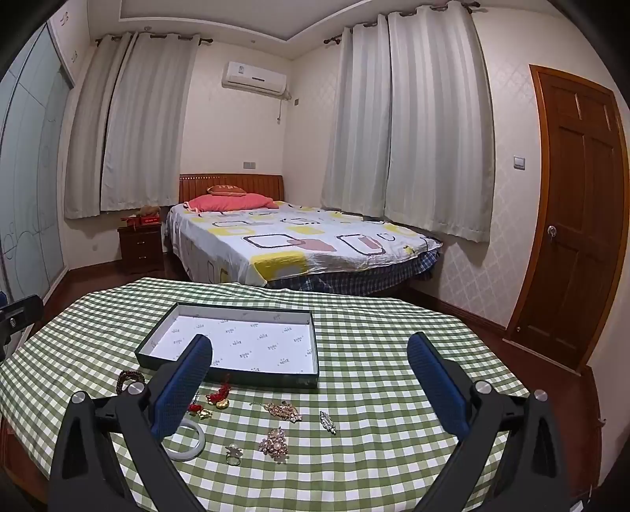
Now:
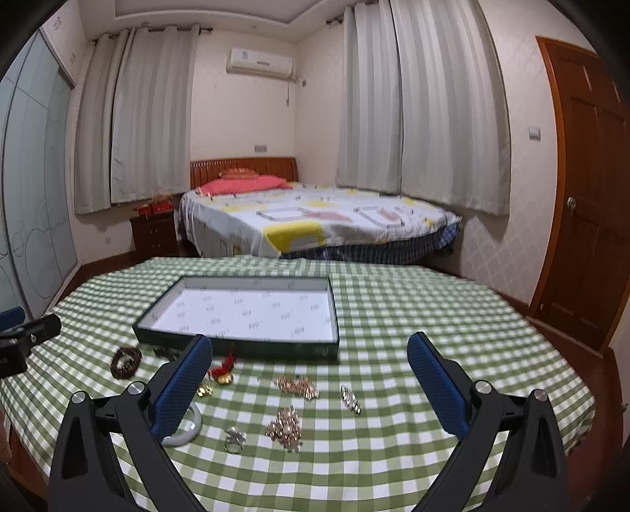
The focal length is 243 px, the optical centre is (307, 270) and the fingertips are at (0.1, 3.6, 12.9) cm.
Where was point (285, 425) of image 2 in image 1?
[275, 442]
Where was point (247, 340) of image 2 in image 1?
[239, 370]
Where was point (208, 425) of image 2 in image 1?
[210, 443]
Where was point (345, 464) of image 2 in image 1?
[323, 474]
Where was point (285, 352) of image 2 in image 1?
[273, 381]
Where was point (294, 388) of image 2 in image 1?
[281, 412]
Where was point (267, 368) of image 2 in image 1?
[257, 394]
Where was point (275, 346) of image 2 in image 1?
[263, 376]
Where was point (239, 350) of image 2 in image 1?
[233, 379]
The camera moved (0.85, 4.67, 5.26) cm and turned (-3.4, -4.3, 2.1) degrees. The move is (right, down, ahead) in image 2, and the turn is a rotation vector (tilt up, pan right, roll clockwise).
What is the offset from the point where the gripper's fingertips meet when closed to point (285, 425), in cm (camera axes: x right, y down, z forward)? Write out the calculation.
Same point in image 1: (275, 442)
Lens distortion: too large to triangulate
Estimated depth ≈ 22.1 cm
Right of the camera ≈ -2.3 cm
Down from the camera ≈ 16.7 cm
Offset = (right, down, depth) - fingertips = (-2.3, 16.7, 22.1) - (0.1, 3.6, 12.9) = (-2.4, 13.1, 9.2) cm
Between the fingers? no
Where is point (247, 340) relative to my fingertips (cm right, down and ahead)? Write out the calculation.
Same point in image 1: (239, 370)
Lens distortion: too large to triangulate
Estimated depth ≈ 30.7 cm
Right of the camera ≈ -8.0 cm
Down from the camera ≈ 9.4 cm
Offset = (right, down, depth) - fingertips = (-8.0, 9.4, 30.7) - (0.1, 3.6, 12.9) = (-8.1, 5.8, 17.8) cm
Between the fingers? no
